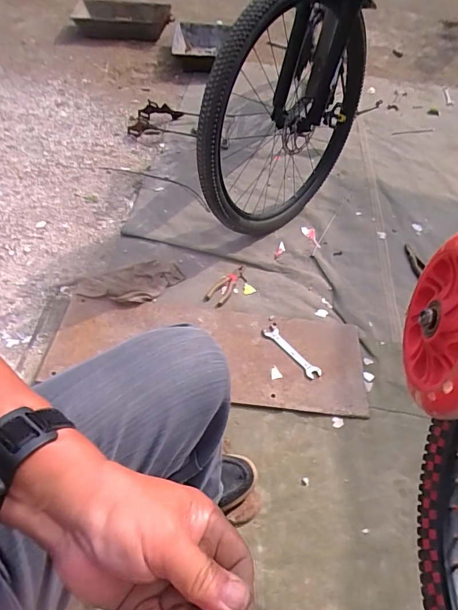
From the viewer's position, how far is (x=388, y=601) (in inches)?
27.77

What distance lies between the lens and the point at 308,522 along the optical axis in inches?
30.73

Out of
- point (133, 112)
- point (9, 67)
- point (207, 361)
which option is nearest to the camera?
point (207, 361)

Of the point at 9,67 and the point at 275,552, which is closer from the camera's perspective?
the point at 275,552

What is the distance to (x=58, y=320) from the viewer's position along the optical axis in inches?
40.88

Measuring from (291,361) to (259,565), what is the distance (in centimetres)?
42.6

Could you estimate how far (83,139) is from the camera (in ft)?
5.368

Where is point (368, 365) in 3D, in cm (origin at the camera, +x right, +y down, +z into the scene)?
(33.8, 14.8, 99.6)

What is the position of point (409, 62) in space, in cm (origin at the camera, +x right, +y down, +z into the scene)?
(86.7, -116.7, 198.1)

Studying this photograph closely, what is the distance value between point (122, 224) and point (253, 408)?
735mm

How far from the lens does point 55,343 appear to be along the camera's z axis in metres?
0.998

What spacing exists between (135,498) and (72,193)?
52.44 inches

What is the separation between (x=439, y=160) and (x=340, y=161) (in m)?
0.371

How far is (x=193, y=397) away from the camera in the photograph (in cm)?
40.5

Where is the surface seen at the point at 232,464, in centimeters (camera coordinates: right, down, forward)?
(0.6, 30.0, 77.3)

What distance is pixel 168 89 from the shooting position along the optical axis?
6.455 ft

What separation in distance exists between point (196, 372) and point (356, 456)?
600 millimetres

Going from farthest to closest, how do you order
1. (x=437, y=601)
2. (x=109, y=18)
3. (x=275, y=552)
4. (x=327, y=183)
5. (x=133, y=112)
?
(x=109, y=18) > (x=133, y=112) > (x=327, y=183) > (x=275, y=552) > (x=437, y=601)

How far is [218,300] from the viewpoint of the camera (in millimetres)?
1089

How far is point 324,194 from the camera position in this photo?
137.3 cm

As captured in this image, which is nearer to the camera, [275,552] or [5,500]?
[5,500]

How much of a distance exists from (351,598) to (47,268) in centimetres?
105.3

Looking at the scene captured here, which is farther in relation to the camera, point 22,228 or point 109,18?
point 109,18
